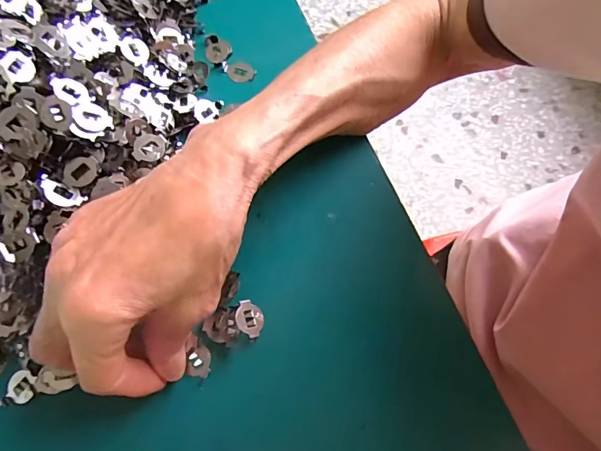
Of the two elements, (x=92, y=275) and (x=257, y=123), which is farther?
(x=257, y=123)

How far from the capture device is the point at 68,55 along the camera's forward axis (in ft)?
0.797

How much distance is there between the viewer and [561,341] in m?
0.293

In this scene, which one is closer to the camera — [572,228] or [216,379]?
[216,379]

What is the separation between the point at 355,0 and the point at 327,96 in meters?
1.179

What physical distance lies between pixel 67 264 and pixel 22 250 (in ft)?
0.259

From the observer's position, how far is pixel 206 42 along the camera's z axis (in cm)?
30.2

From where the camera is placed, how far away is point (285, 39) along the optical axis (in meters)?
0.302

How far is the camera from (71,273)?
0.165 meters

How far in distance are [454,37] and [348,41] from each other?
77mm

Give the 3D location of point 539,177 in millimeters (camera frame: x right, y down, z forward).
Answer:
(612, -124, 1072)

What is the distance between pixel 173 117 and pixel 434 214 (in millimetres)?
876

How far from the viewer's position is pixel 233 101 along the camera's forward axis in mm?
287

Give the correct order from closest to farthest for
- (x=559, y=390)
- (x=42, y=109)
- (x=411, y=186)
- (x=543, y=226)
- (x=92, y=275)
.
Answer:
(x=92, y=275) → (x=42, y=109) → (x=559, y=390) → (x=543, y=226) → (x=411, y=186)

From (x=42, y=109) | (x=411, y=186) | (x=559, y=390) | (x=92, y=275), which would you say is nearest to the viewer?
(x=92, y=275)

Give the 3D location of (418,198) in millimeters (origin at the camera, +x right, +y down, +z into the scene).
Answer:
(295, -69, 1049)

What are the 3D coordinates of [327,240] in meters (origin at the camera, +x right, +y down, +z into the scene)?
(0.017, 0.009, 0.260)

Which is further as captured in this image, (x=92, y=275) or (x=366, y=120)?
(x=366, y=120)

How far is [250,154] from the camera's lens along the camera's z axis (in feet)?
0.597

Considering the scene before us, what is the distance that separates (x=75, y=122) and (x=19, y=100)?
2.8 cm

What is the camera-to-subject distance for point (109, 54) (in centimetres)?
26.2

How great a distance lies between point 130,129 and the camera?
0.804ft

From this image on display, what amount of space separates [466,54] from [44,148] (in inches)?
10.31
